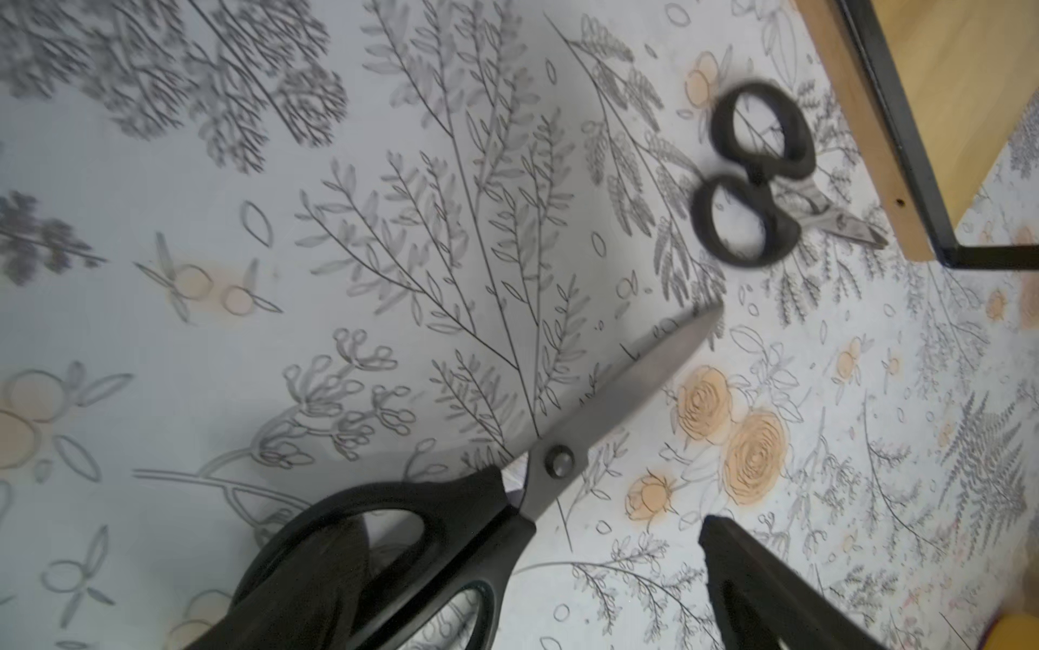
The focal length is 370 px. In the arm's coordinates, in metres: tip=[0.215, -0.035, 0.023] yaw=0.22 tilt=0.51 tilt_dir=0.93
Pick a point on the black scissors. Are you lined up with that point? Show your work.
Black scissors: pixel (791, 166)
Where the gripper would land: (504, 499)
Error right in the image ≈ 0.115 m
Error up in the image ≈ 0.099 m
Image right, in the arm's axes = (cos(yaw), sin(yaw)) = (cos(0.22), sin(0.22)) = (0.976, 0.218)
Image up, in the arm's axes = (-sin(yaw), cos(yaw)) = (-0.218, 0.976)
Move = error right × image right + error up × image up = 0.115 × (0.976, 0.218) + 0.099 × (-0.218, 0.976) = (0.091, 0.122) m
Target = tip + move = (0.215, -0.035) + (0.091, 0.122) = (0.306, 0.087) m
Distance to move = √(0.091² + 0.122²) = 0.152 m
Lined up (within 0.02 m)? 0.152 ≥ 0.02, so no
